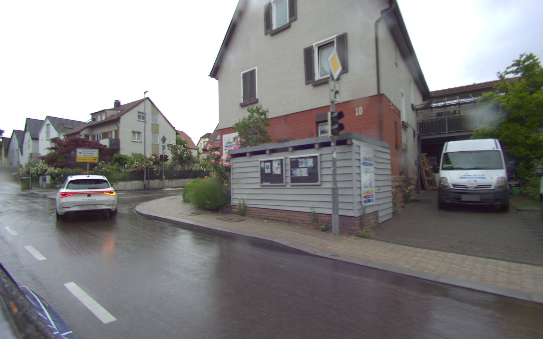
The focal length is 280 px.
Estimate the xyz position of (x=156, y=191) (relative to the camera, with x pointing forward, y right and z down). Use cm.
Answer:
(2513, -986, 197)

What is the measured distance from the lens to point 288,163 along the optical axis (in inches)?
317

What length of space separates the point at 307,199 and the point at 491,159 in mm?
7655

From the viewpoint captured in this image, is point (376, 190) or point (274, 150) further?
point (274, 150)

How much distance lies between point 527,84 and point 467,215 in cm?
855

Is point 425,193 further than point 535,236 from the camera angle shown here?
Yes

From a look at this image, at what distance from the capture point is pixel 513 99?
1219 cm

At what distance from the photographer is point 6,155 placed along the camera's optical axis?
65004 mm

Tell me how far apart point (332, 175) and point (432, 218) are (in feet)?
13.0

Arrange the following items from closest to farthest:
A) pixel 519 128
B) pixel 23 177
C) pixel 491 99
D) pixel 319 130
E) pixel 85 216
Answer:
pixel 85 216, pixel 319 130, pixel 519 128, pixel 491 99, pixel 23 177

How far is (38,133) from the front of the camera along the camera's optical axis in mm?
46466

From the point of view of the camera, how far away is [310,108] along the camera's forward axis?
1121 centimetres

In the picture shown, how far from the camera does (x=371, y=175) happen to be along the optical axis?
743 cm

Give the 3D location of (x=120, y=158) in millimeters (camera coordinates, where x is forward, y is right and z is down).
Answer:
(31096, -16144, -1117)

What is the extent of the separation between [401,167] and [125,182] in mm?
20663

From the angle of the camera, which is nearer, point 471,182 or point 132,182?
point 471,182

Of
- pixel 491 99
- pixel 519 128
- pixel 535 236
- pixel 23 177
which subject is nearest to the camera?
pixel 535 236

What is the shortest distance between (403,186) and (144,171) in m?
20.5

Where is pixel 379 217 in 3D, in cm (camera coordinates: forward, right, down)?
(782, 312, 133)

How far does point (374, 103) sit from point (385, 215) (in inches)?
146

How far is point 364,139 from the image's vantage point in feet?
22.7

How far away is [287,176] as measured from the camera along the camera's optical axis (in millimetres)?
8026

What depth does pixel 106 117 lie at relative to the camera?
3647 cm
